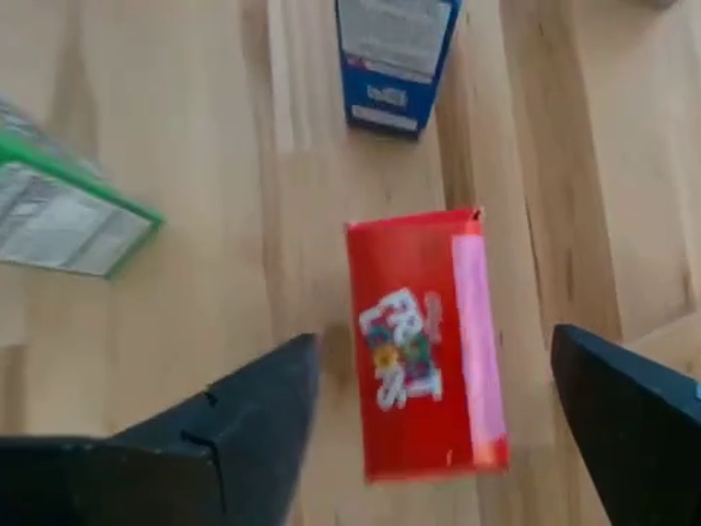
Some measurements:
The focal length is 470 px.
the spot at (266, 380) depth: 7.7 cm
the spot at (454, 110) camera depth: 25.9 cm
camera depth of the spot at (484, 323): 12.2 cm
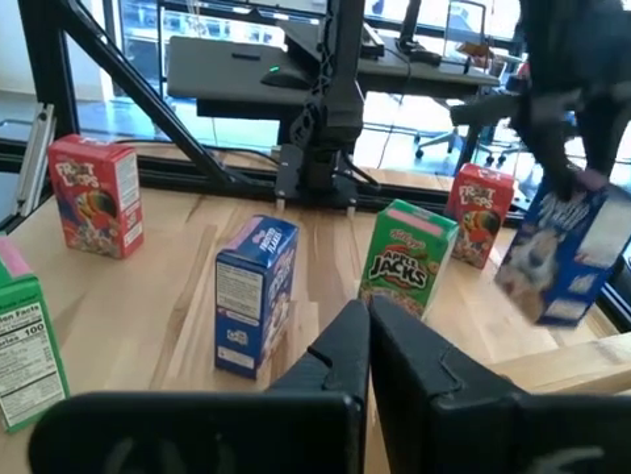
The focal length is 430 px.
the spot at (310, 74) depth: 106.0 cm
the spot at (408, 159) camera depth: 322.8 cm
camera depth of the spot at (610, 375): 19.5 cm
